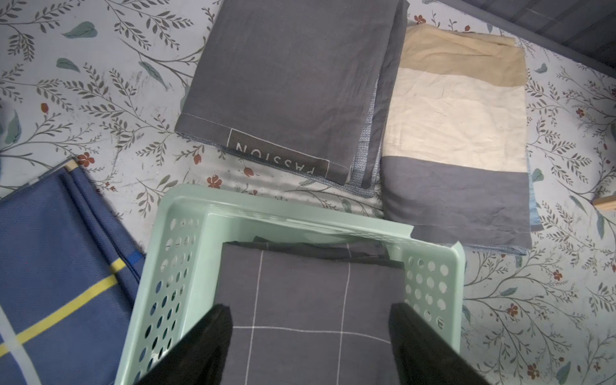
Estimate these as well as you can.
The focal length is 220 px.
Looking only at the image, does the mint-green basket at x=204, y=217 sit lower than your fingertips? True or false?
False
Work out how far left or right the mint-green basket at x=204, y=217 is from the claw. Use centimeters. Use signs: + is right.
-11
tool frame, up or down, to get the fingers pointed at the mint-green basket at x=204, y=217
down
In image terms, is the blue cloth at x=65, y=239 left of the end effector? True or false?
True
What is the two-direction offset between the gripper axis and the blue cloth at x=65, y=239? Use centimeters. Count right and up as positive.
-22, -4
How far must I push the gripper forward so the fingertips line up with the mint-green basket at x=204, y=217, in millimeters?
135
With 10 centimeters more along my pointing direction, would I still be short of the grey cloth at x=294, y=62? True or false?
True
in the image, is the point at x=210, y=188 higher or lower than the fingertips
Higher
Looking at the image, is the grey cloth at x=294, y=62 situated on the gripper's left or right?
left
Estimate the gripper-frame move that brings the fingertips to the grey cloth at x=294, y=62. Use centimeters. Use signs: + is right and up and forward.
-2, 10, 22
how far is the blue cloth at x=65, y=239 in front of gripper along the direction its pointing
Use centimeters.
10
